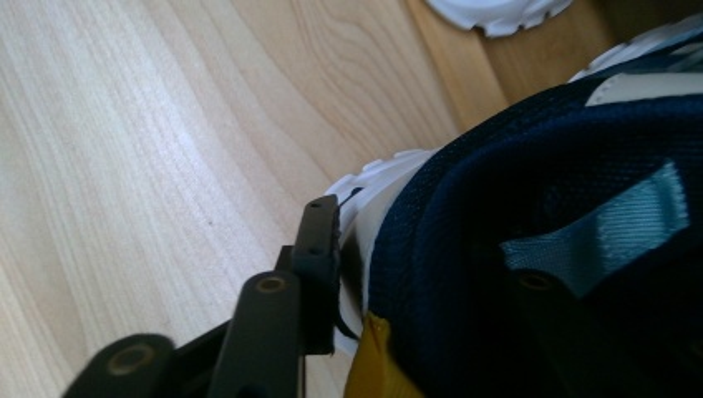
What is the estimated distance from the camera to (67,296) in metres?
0.147

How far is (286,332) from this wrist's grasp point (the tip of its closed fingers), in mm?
60

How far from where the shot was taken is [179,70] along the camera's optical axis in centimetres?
15.2

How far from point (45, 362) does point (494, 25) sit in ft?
0.744

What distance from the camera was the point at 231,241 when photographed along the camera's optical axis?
0.496ft

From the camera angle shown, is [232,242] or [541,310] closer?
[541,310]

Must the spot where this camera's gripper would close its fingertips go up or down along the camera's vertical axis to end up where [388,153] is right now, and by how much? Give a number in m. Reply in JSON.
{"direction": "up", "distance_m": 0.026}

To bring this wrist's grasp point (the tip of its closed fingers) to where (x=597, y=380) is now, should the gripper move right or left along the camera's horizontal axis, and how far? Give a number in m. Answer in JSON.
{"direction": "right", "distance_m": 0.024}

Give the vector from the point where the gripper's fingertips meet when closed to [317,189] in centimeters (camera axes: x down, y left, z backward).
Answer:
(-1.0, 2.3, -4.1)

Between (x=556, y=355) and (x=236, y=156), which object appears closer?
(x=556, y=355)

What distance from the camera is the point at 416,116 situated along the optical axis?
0.156m

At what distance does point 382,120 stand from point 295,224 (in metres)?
0.058

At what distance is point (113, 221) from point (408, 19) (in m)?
0.152

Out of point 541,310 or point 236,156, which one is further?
point 236,156

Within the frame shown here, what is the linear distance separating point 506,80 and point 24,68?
203 millimetres

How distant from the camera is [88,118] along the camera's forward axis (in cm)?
14.9

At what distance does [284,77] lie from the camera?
0.154m

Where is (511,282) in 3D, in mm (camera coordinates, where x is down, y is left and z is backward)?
(16, -30, -68)

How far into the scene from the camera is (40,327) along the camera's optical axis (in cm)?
14.7

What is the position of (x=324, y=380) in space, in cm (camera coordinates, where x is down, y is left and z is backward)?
(7.7, 1.1, -15.1)

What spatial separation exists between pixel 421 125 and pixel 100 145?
0.136 metres

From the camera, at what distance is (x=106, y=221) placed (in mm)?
149

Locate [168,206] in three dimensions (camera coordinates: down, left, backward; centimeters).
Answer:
(0.3, 7.6, -15.0)

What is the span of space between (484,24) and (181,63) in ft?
0.411

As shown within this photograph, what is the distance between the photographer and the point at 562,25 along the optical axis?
157 mm
